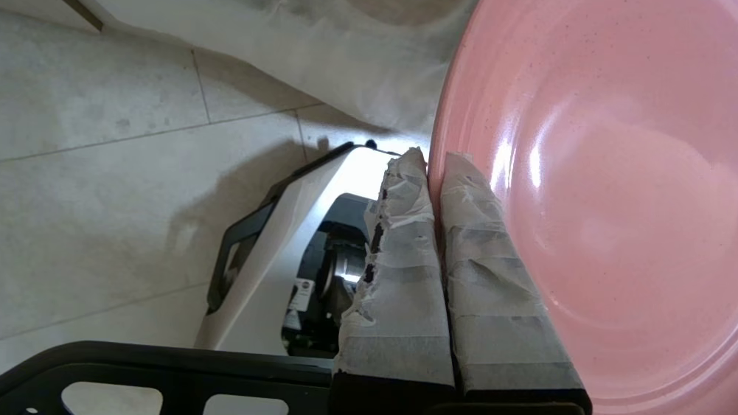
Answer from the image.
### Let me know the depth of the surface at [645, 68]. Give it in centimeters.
16 cm

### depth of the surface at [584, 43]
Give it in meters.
0.15 m

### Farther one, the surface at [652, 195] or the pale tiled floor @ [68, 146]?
the pale tiled floor @ [68, 146]

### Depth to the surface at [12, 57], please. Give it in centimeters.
91 cm

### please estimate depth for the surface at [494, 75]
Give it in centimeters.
14 cm

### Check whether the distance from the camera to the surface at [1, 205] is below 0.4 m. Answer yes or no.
no

